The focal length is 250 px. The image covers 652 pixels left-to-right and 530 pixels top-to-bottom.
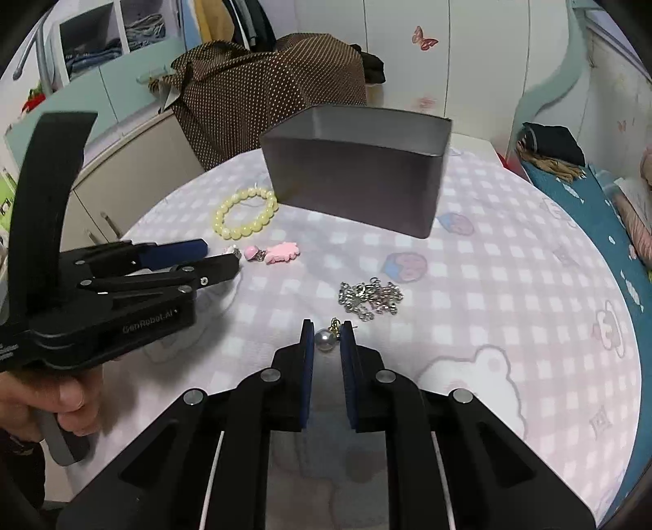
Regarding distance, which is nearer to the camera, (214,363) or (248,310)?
(214,363)

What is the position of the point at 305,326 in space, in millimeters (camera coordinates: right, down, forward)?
(-9, 28, 113)

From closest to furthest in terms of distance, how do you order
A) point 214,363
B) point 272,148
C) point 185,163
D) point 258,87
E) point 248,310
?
point 214,363 < point 248,310 < point 272,148 < point 258,87 < point 185,163

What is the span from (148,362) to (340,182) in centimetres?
19.2

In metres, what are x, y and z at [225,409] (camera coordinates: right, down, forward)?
(-0.030, 0.043, 0.062)

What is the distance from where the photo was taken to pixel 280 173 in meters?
0.198

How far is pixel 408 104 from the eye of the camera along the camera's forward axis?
1.032m

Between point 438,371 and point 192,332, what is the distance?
0.155 metres

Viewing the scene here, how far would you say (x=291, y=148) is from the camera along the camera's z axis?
17.3 cm

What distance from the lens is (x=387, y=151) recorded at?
0.459 ft

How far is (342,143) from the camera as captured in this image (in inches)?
5.92

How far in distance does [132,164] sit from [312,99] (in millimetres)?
568

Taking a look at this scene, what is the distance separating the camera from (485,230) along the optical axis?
176mm

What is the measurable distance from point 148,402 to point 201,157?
89.4cm

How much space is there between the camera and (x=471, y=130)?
0.991 metres

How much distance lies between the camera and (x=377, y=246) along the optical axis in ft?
0.587

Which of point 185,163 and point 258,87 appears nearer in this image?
point 258,87
